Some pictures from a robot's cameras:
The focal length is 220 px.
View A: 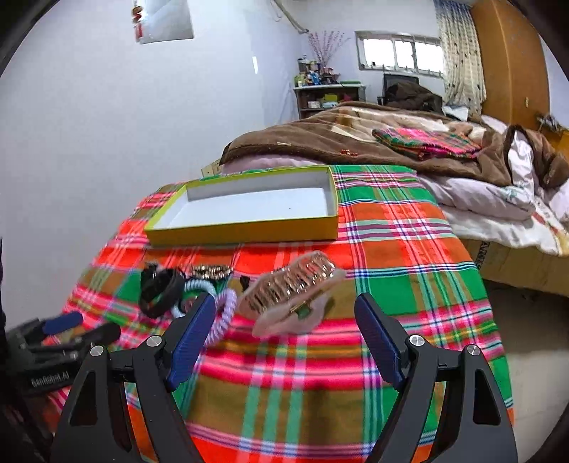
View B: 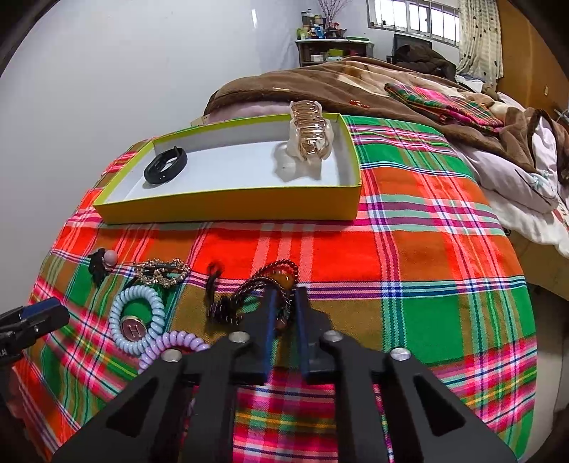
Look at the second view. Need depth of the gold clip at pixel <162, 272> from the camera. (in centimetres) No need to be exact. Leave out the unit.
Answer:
14
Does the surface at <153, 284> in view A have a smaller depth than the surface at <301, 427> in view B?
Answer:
nope
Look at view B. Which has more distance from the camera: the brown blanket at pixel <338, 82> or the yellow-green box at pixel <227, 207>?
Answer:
brown blanket
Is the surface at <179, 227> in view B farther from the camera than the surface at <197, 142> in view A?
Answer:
nope
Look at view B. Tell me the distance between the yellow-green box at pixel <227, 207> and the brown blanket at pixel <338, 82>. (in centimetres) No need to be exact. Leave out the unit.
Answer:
57
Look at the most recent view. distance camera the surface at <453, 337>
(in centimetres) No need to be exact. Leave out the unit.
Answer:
9
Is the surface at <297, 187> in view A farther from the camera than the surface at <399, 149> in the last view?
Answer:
yep
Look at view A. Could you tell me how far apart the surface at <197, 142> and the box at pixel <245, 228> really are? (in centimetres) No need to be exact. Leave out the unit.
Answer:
116
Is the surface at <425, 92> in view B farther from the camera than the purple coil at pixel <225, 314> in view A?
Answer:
yep
